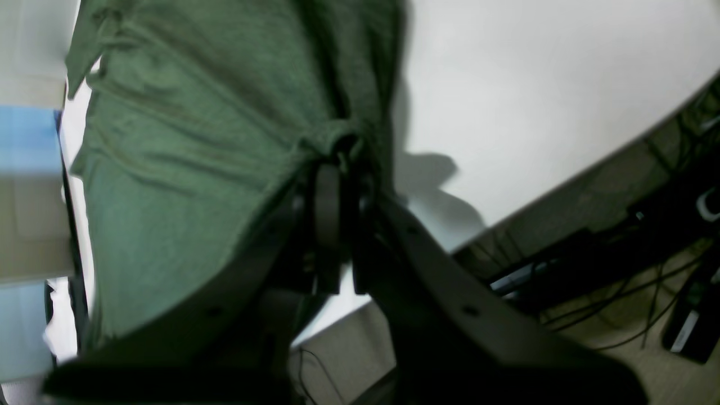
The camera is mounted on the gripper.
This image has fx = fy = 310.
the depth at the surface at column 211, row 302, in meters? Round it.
0.06 m
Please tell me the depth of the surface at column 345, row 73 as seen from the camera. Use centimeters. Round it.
14 cm
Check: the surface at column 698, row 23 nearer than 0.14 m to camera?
yes
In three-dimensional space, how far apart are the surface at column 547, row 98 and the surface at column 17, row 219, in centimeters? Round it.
97 cm
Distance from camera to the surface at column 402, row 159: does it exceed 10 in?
no
